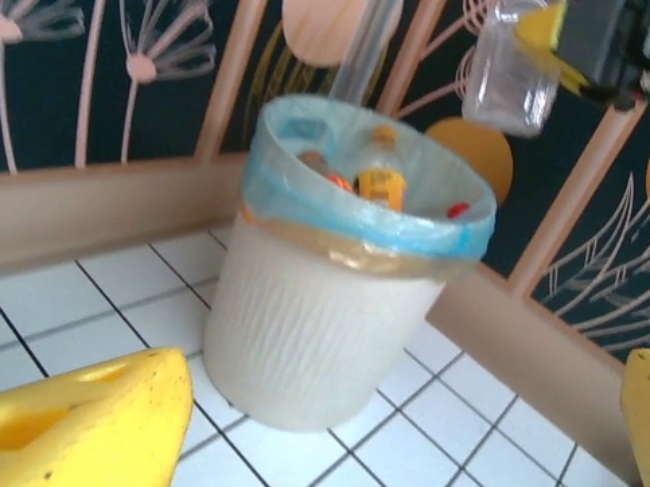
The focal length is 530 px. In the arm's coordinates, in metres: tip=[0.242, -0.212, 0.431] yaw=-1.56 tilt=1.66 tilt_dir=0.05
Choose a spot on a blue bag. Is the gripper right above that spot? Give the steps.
Blue bag: at (435, 236)
Spot straight below the gripper: below the image
Offset right in the image ~ 0.084 m
Offset up in the image ~ 0.342 m
Image right, in the arm's axes = (cos(yaw), sin(yaw)) = (cos(-1.56), sin(-1.56)) = (0.011, -1.000)
Image up, in the arm's axes = (-sin(yaw), cos(yaw)) = (1.000, 0.011)
Move = offset right * image right + offset up * image up = 0.084 * (0.011, -1.000) + 0.342 * (1.000, 0.011) = (0.343, -0.080) m
New position = tip + move = (0.242, -0.212) + (0.343, -0.080) = (0.585, -0.292) m
Distance to move = sqrt(0.343**2 + (-0.080)**2) = 0.352 m
Lined up (within 0.02 m)? 0.352 >= 0.02, so no
